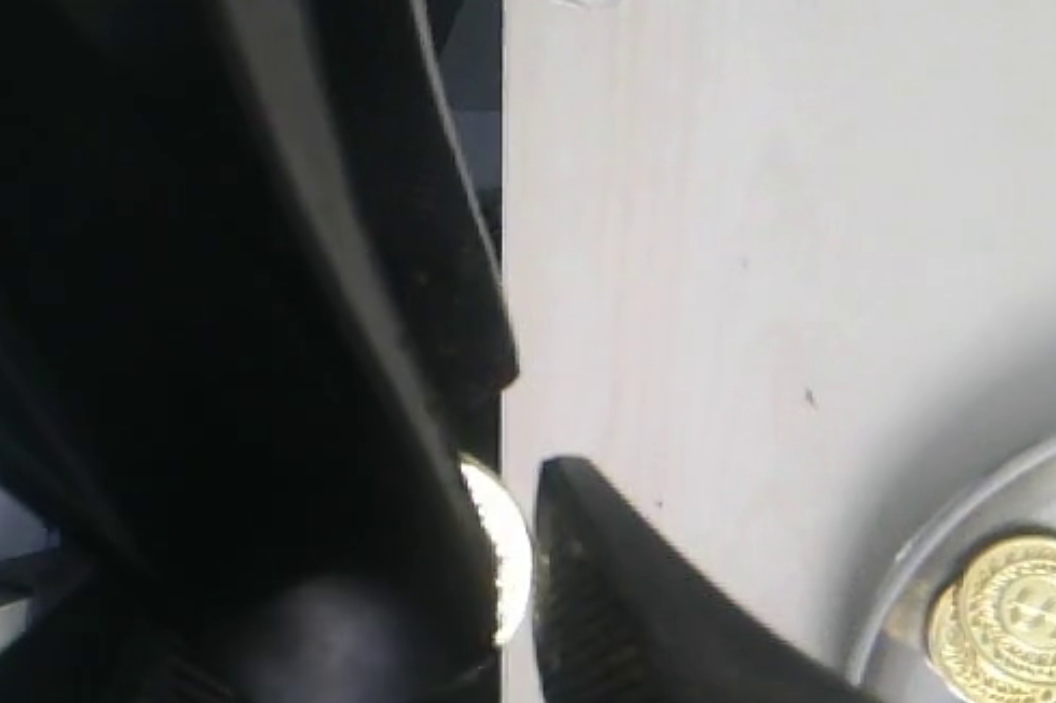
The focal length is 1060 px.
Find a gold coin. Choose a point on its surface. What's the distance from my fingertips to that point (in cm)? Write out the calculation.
Where the fingertips would meet: at (386, 543), depth ~ 12.0 cm
Gold coin: at (1013, 579), depth ~ 24.8 cm
Forward = object depth - fingertip depth = 24.8 - 12.0 = 12.8 cm
Right of the fingertips ~ 14.7 cm
Down from the fingertips ~ 4.4 cm
Total distance = sqrt(forward**2 + right**2 + down**2) = sqrt(12.8**2 + 14.7**2 + 4.4**2) = 20.0 cm
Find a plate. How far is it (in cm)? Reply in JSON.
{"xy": [1018, 501], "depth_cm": 25.1}
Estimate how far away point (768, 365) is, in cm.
28.8
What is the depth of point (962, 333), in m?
0.268
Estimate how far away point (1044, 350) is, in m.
0.260
